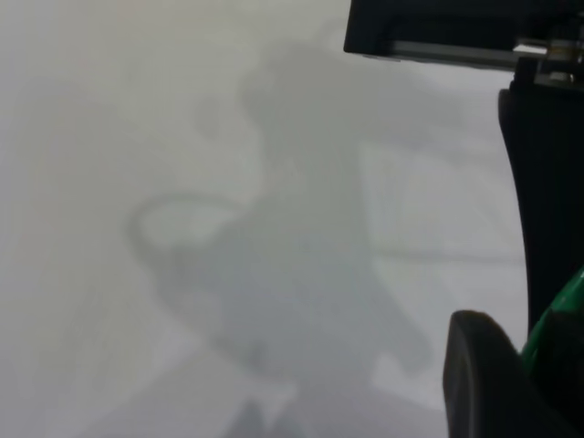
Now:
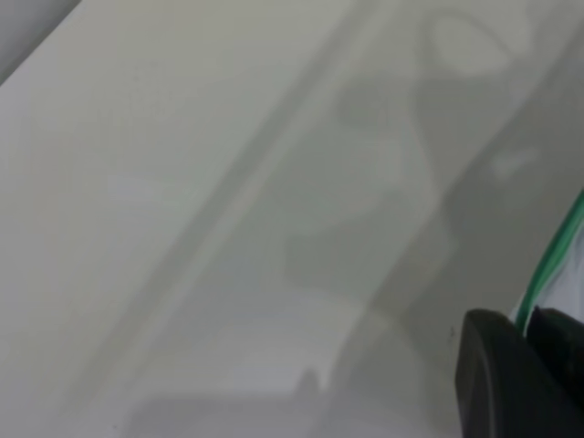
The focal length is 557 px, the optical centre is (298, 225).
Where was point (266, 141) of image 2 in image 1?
out of view
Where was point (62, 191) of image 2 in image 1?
out of view
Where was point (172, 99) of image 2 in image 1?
out of view
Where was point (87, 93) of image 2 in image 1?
out of view
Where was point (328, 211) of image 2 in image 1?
out of view
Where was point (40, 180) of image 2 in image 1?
out of view
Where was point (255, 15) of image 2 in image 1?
out of view
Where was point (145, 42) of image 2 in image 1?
out of view
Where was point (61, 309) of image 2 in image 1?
out of view
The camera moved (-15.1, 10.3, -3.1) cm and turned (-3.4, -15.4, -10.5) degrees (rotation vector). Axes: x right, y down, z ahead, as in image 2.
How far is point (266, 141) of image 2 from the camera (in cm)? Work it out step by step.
Match in image 1: out of view, so can't triangulate
Depth ≈ 28.4 cm
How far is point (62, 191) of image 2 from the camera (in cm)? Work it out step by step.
Match in image 1: out of view, so can't triangulate
Depth ≈ 27.6 cm
